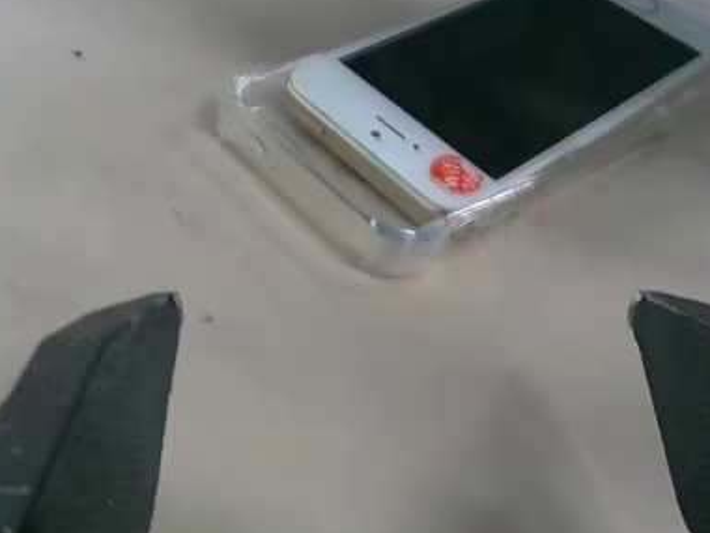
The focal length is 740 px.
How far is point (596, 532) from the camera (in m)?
0.106
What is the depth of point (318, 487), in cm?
10.3
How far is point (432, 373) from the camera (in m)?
0.123
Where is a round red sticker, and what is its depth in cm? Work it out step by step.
Position in the image: (453, 172)
Opposite edges: (434, 159), (474, 191)
Size in the image = sqrt((474 - 434)^2 + (191 - 159)^2) = 51 px
Actual size: about 1.0 cm
Depth = focal length * actual size / size in the image = 740 * 1.0 / 51 = 14.5 cm
